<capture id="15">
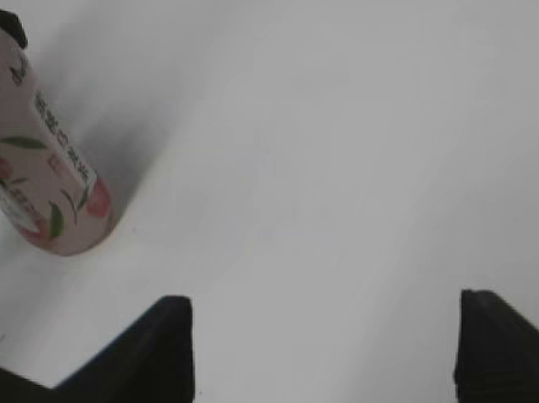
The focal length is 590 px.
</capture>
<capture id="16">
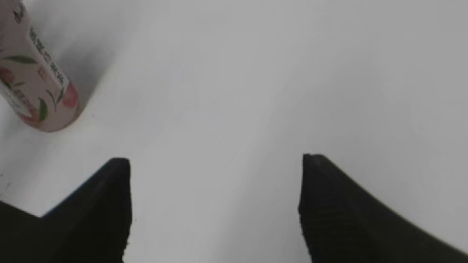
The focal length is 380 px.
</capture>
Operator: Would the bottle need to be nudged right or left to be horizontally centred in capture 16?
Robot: right
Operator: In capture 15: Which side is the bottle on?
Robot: left
